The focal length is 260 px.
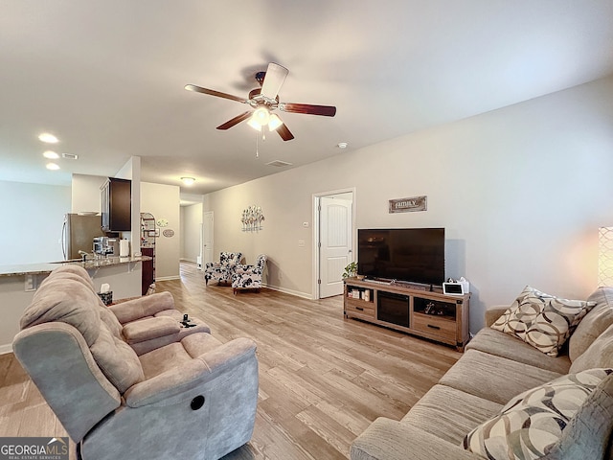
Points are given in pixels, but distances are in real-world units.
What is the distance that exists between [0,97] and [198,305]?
3647 mm

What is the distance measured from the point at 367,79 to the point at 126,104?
8.29 feet

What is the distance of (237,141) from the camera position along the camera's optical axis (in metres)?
4.02

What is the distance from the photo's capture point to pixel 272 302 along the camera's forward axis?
5.05 metres

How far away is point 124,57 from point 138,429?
2.54m

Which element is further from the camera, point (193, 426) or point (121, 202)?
point (121, 202)

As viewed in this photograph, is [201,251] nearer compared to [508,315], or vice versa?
[508,315]

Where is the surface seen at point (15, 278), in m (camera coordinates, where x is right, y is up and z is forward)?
(-3.23, -0.54, 2.95)

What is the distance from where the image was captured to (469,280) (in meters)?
3.25

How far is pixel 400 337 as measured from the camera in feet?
10.9

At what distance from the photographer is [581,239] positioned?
256 centimetres

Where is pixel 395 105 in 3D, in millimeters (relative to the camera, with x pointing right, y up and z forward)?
(980, 1372, 2930)

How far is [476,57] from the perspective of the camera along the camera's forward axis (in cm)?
211

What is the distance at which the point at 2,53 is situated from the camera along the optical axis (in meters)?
2.03

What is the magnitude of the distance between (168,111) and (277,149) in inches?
68.9

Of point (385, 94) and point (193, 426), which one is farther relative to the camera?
point (385, 94)

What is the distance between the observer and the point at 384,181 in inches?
161

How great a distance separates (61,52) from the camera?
2033mm

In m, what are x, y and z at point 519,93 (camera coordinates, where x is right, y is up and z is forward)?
(2.16, 1.39, 2.69)

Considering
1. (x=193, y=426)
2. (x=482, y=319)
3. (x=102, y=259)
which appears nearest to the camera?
(x=193, y=426)

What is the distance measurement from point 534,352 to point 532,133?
2.27 meters

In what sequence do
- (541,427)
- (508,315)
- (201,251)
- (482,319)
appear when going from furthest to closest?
(201,251) > (482,319) > (508,315) > (541,427)

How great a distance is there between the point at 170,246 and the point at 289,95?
6.69 meters
